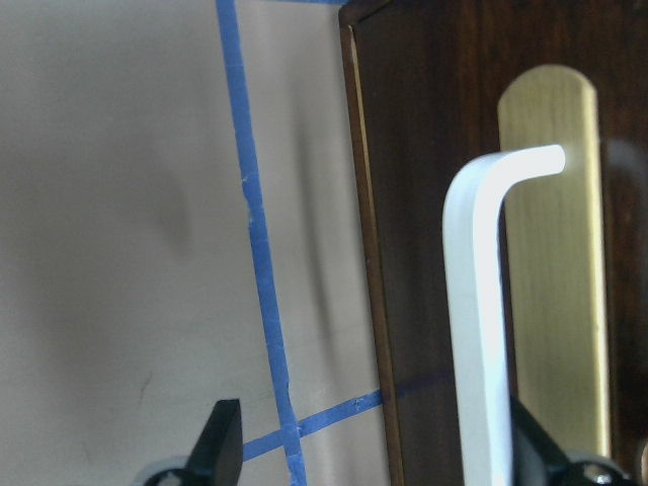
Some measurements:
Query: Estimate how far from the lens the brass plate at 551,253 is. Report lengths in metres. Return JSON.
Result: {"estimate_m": 0.148}
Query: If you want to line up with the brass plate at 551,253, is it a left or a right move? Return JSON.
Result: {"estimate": "right"}
